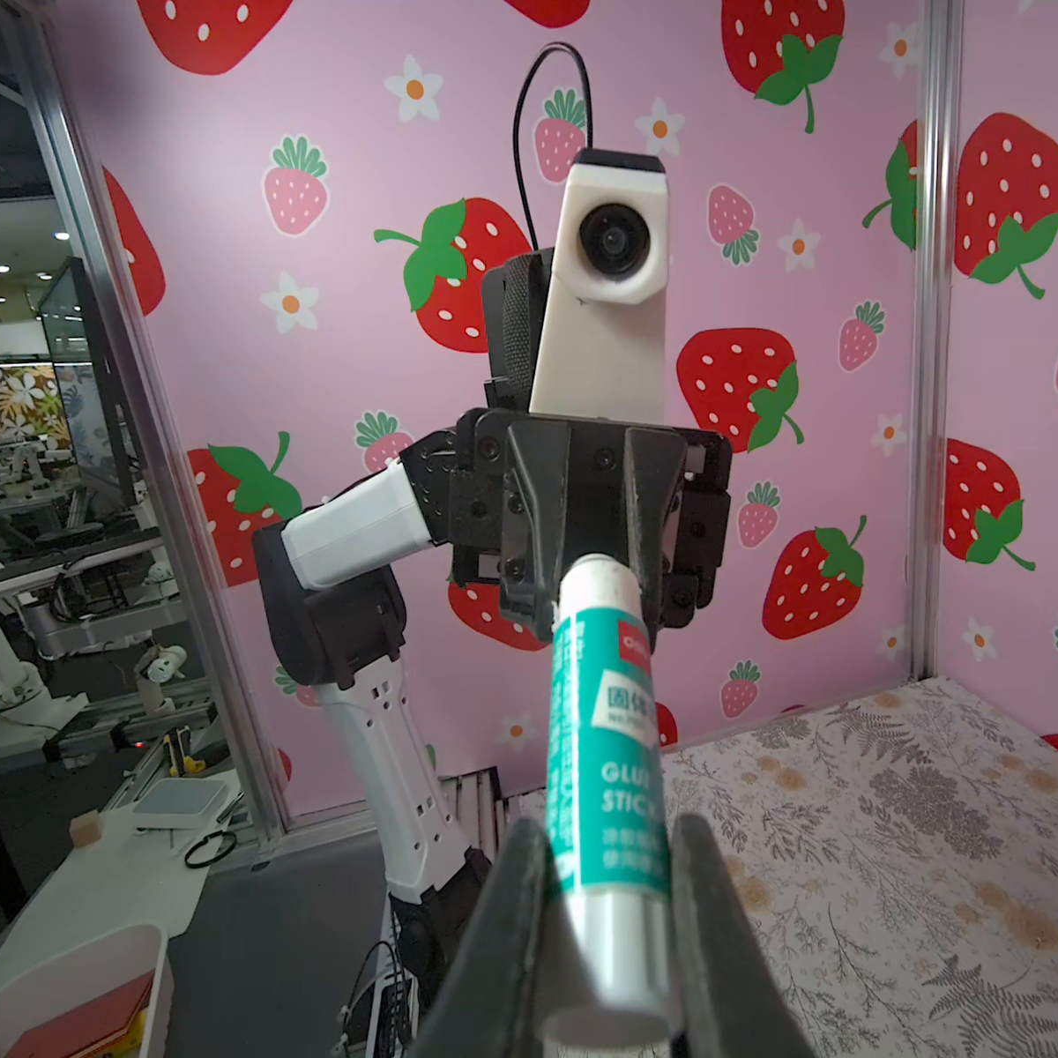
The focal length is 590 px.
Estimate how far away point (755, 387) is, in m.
0.827
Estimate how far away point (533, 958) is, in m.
0.072
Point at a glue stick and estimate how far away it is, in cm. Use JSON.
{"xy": [611, 1004], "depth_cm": 6.8}
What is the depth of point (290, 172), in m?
0.645
